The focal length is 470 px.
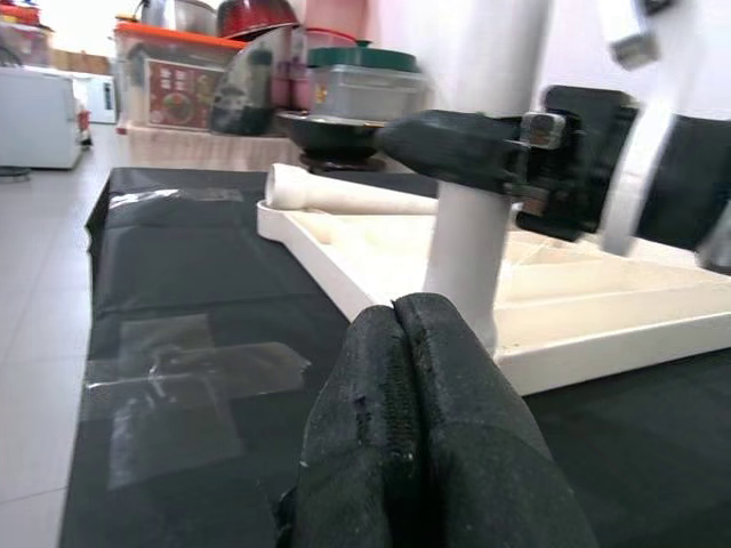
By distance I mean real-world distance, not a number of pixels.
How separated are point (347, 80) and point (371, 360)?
1.19m

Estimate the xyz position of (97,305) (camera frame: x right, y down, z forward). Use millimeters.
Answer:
(-210, 20, 354)

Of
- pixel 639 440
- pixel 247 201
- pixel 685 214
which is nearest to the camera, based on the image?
pixel 685 214

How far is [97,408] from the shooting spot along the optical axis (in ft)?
0.83

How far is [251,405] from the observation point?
26.6 cm

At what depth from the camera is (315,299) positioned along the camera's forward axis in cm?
39.7

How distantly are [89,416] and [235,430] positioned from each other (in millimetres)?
80

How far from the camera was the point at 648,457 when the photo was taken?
0.868 feet

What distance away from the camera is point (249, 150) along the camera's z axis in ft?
4.51

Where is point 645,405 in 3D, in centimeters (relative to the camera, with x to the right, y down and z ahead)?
(18.5, 8.5, 30.9)

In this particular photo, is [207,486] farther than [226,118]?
No

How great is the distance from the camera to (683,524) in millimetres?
227

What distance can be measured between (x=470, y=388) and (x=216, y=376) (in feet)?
0.83

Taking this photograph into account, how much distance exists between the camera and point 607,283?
0.47 meters

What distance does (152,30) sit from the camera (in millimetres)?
1177

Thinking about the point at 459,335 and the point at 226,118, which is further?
the point at 226,118

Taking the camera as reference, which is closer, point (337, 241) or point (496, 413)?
point (496, 413)

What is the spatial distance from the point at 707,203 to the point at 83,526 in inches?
10.50

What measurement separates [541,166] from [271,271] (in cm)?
30.9

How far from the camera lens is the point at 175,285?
392 mm

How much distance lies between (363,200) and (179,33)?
3.264 ft

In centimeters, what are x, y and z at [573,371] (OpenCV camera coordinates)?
(13.7, 6.2, 31.1)

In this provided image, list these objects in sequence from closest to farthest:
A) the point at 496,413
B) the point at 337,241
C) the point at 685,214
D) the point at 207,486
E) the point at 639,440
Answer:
the point at 496,413, the point at 685,214, the point at 207,486, the point at 639,440, the point at 337,241
